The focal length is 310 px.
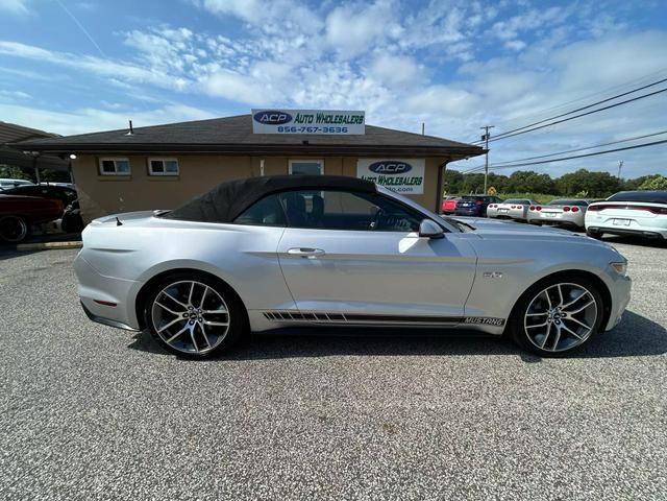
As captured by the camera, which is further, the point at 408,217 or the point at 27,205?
the point at 27,205

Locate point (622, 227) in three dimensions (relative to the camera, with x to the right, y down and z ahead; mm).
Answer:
(7249, -588, 7652)

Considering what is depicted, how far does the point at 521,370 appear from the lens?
2.47 metres

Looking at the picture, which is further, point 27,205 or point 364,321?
point 27,205

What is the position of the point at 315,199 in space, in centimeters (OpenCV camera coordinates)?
(-16, -45, 270)

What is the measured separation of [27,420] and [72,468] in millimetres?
662

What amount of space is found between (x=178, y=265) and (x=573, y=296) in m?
3.34

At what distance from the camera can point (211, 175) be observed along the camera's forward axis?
29.1 ft

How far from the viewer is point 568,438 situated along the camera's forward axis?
1812 millimetres

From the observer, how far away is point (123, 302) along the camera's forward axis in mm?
2543

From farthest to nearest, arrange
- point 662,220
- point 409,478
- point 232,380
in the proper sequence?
point 662,220
point 232,380
point 409,478

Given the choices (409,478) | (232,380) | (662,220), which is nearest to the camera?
(409,478)

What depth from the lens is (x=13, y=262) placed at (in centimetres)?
598

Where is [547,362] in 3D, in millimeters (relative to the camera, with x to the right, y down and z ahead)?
(1818, 951, 2592)

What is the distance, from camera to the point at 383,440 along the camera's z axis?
5.86ft

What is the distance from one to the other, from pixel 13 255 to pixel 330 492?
28.6 feet

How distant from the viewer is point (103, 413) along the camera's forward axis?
78.3 inches

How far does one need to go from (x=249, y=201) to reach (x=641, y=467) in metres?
3.01

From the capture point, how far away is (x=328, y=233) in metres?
2.51

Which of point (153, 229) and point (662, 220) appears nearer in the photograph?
point (153, 229)

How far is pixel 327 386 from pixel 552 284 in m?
2.06

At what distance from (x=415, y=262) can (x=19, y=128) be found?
58.2 ft

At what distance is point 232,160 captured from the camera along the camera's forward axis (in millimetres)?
8828
